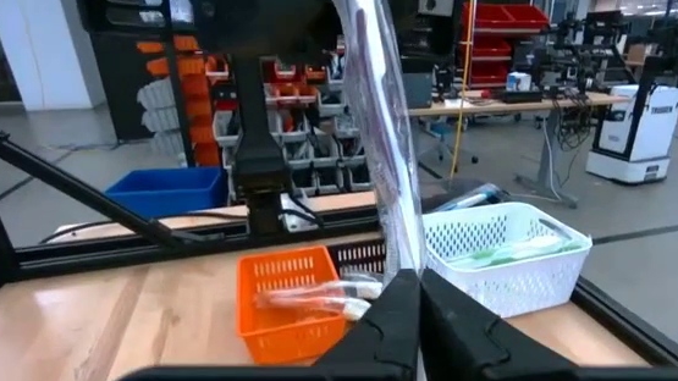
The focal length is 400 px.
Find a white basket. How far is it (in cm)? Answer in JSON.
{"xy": [527, 286], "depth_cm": 45.3}
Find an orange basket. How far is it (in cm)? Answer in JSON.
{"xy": [291, 335], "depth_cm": 38.7}
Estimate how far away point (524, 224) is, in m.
0.57
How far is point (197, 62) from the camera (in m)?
2.32
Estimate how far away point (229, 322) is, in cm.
46.7
